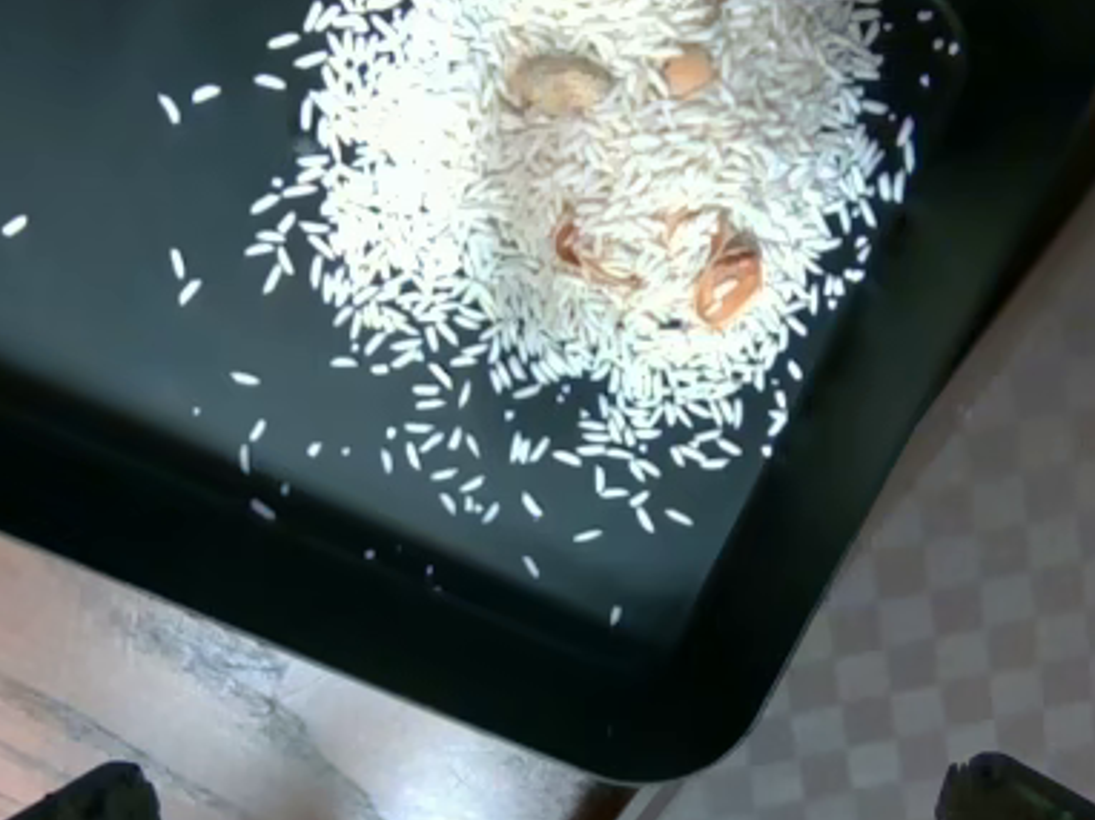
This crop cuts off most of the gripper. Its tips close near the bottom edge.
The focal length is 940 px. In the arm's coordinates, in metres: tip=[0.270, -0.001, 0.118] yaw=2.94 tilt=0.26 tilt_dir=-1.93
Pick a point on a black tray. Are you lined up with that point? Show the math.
Black tray: pixel (12, 411)
Where the gripper would land: (520, 521)
Error right in the picture ≈ -0.114 m
Error up in the picture ≈ 0.026 m
Picture right, in the arm's axes = (cos(yaw), sin(yaw)) = (cos(2.94), sin(2.94)) = (-0.980, 0.200)
Picture up, in the arm's axes = (-sin(yaw), cos(yaw)) = (-0.200, -0.980)
Move = error right × picture right + error up × picture up = -0.114 × (-0.980, 0.200) + 0.026 × (-0.200, -0.980) = (0.107, -0.048) m
Goal = tip + move = (0.270, -0.001) + (0.107, -0.048) = (0.377, -0.049) m
Distance to move = √(0.107² + (-0.048)²) = 0.117 m
Lined up (within 0.02 m)? 0.117 ≥ 0.02, so no
